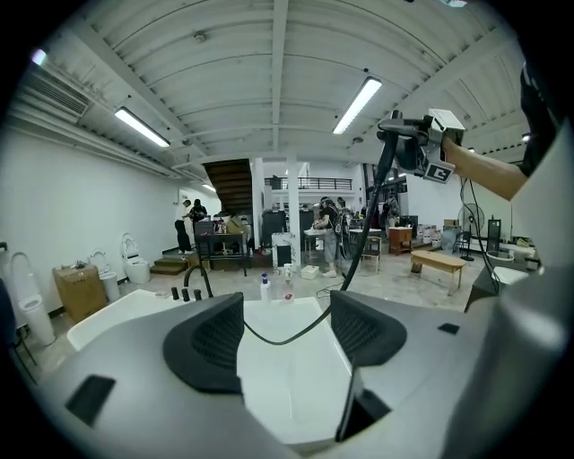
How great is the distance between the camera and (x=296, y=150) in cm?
286.9

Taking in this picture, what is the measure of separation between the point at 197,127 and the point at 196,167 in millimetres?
1442

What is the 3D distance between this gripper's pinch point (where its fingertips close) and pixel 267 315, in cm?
76.2

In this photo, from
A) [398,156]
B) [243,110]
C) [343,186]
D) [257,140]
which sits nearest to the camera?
[398,156]

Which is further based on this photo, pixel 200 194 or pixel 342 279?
pixel 200 194

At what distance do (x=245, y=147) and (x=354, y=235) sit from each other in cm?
322.0

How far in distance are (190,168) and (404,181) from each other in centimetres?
812.7

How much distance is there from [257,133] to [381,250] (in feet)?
14.82

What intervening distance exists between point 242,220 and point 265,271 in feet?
5.67

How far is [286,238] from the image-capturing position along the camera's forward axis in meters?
2.52

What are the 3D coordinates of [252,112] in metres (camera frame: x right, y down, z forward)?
(-0.543, -1.870, 1.718)

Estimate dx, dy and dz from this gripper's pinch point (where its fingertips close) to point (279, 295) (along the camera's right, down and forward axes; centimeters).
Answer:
(-11.2, 89.0, 171.5)

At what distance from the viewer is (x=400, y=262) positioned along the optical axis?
2.61 m

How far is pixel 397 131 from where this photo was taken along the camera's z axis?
0.625 ft

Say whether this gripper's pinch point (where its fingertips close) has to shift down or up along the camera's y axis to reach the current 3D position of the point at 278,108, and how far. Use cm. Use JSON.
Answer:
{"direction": "up", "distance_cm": 173.9}

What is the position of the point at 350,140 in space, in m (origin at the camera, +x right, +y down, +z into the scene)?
(1.428, -2.017, 2.553)

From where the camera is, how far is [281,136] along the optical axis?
2486mm

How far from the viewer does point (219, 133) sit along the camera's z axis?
2.12 meters

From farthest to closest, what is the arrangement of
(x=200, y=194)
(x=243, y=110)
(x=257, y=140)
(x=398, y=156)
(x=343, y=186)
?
1. (x=343, y=186)
2. (x=200, y=194)
3. (x=257, y=140)
4. (x=243, y=110)
5. (x=398, y=156)

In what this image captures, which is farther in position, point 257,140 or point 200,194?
point 200,194

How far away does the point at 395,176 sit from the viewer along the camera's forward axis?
5107 millimetres

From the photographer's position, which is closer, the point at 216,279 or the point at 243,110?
the point at 243,110

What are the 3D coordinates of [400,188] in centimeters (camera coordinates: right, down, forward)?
(530.1, -192.0, 507.2)

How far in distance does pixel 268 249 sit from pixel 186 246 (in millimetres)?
2104

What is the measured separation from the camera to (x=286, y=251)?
2.52 meters

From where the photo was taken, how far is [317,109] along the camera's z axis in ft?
5.58

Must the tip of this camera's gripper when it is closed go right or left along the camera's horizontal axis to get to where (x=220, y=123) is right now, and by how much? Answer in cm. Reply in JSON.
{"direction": "left", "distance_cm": 115.9}
